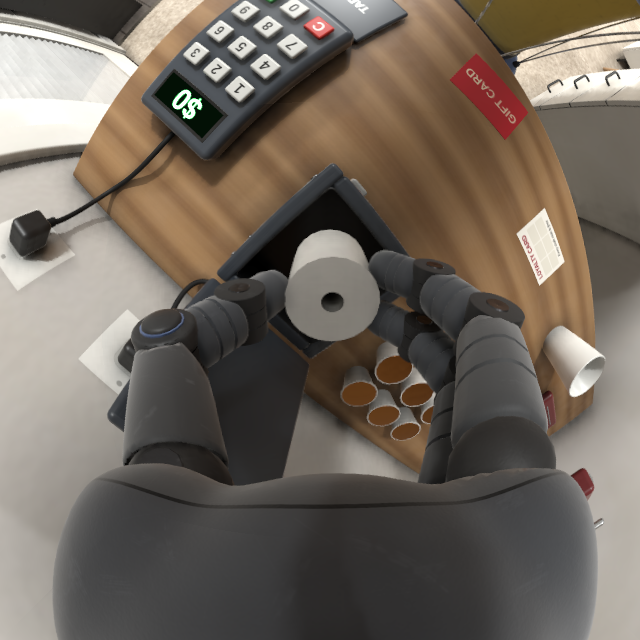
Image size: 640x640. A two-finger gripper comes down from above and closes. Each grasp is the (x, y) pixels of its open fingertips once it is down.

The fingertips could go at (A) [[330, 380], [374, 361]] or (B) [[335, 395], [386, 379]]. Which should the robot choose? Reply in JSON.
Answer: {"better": "B", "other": "blocked"}

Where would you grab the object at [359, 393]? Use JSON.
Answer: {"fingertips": [[336, 390], [382, 377]]}

